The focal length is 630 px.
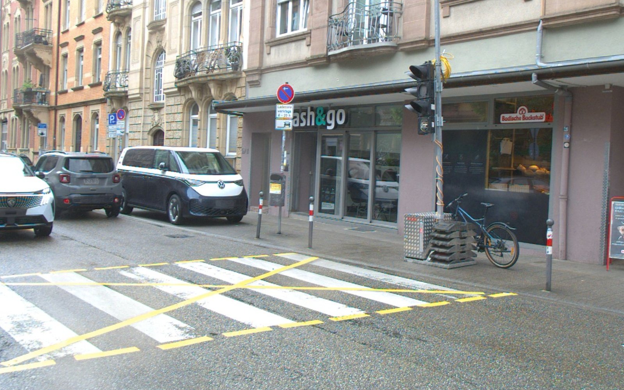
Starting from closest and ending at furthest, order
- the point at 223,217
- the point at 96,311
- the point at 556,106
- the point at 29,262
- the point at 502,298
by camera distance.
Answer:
the point at 96,311 < the point at 502,298 < the point at 29,262 < the point at 556,106 < the point at 223,217

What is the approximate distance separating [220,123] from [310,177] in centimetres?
492

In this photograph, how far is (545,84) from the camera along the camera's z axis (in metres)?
10.8

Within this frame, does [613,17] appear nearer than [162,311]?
No

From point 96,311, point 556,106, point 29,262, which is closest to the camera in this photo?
point 96,311

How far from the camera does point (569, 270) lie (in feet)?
33.1

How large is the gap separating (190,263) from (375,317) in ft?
13.9

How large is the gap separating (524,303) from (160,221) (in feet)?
35.4

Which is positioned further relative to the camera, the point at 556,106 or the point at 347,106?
the point at 347,106

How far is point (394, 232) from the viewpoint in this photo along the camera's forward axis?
14.7 m

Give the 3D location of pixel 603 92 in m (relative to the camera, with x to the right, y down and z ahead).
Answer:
(4.98, -1.67, 10.86)

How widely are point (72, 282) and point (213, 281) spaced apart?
6.01ft

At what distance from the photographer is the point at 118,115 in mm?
24491

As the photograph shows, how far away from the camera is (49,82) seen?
38942mm

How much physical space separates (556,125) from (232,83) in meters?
12.0

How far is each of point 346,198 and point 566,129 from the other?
633 centimetres

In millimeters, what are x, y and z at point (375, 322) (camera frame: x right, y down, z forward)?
(661, 1268, 6625)

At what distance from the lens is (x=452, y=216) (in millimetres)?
11072

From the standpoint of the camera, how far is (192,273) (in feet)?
29.6

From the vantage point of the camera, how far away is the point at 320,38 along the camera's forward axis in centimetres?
1703

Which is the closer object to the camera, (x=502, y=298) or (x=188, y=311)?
(x=188, y=311)

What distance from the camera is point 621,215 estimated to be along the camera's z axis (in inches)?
408

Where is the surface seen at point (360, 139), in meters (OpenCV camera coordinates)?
(1.48, -1.62, 19.41)
